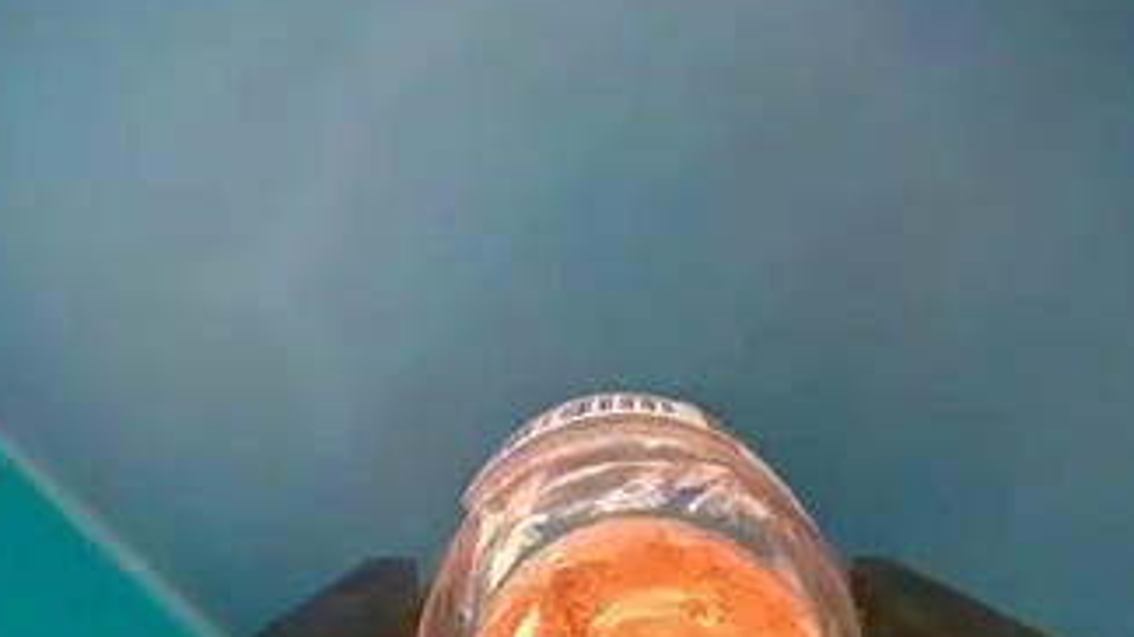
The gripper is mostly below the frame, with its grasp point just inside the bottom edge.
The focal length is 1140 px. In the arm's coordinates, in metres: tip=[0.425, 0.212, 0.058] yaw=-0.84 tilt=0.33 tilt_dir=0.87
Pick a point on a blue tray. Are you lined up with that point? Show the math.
Blue tray: at (264, 204)
Going straight down, the gripper lands at: (624, 624)
Gap right in the picture ~ -0.049 m
Gap up in the picture ~ 0.050 m
Picture right, in the arm's axes = (cos(yaw), sin(yaw)) = (cos(-0.84), sin(-0.84)) = (0.667, -0.745)
Picture up, in the arm's axes = (-sin(yaw), cos(yaw)) = (0.745, 0.667)
Move = gap right * picture right + gap up * picture up = -0.049 * (0.667, -0.745) + 0.050 * (0.745, 0.667) = (0.005, 0.070) m
New position = tip + move = (0.425, 0.212) + (0.005, 0.070) = (0.430, 0.282) m
Distance to move = sqrt(0.005**2 + 0.070**2) = 0.070 m
Lined up (within 0.02 m)? 0.070 >= 0.02, so no
